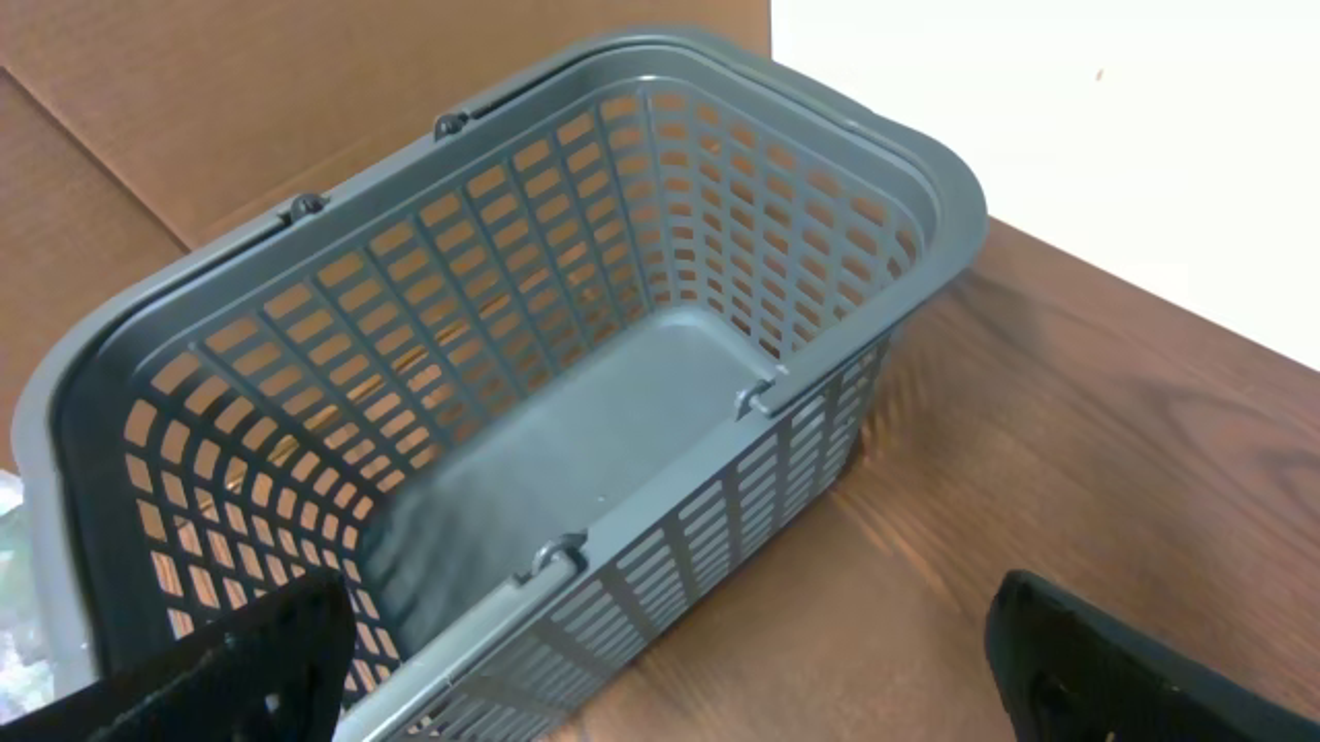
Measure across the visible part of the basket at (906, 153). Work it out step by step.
Real span ~ 42.1 cm
Opposite edges: (55, 667), (963, 165)
Apparent span = sqrt((963 - 55)**2 + (667 - 165)**2) = 1038 px
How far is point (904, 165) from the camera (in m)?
0.337
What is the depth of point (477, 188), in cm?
44.5
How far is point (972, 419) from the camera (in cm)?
54.9
